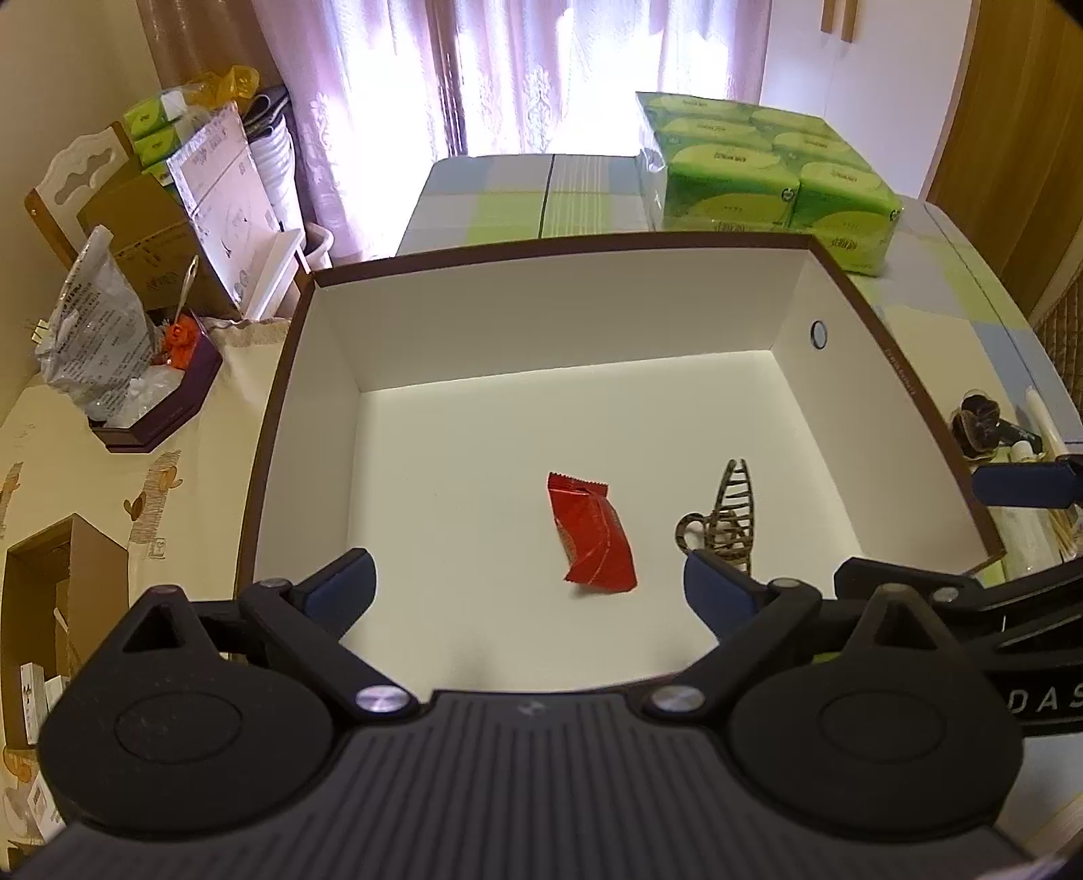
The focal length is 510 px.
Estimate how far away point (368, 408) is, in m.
0.366
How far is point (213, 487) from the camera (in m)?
0.658
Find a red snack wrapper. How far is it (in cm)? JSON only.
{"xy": [591, 534], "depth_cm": 27.2}
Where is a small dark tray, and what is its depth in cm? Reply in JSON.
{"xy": [169, 413], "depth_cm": 70.7}
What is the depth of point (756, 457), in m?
0.330
